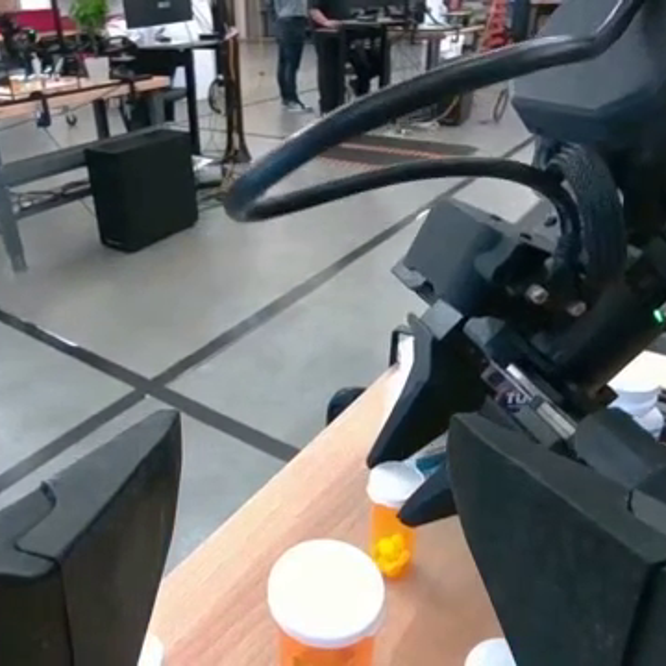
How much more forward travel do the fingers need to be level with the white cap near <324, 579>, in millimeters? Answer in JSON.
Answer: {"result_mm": 92}
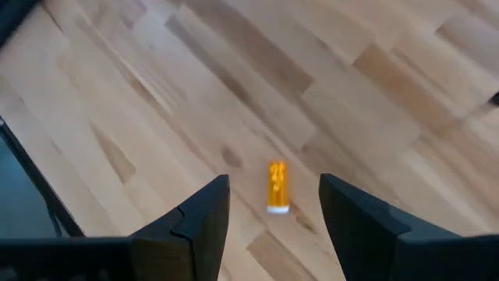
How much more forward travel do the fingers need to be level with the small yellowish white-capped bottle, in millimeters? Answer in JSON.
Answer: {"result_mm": 173}
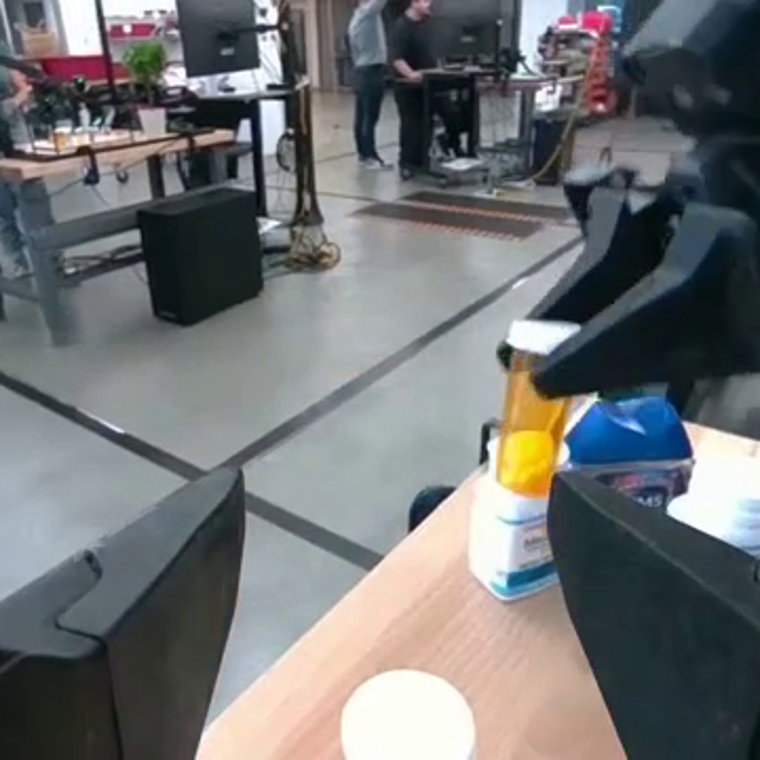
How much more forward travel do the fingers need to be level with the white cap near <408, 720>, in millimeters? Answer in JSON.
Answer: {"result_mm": 84}
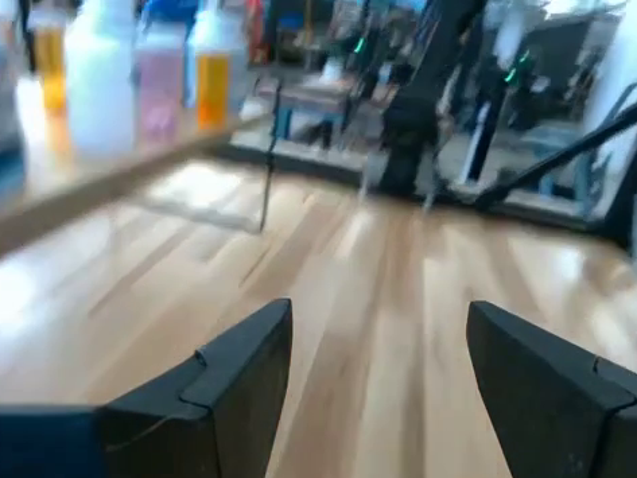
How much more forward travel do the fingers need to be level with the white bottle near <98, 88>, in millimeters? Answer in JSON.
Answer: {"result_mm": 147}
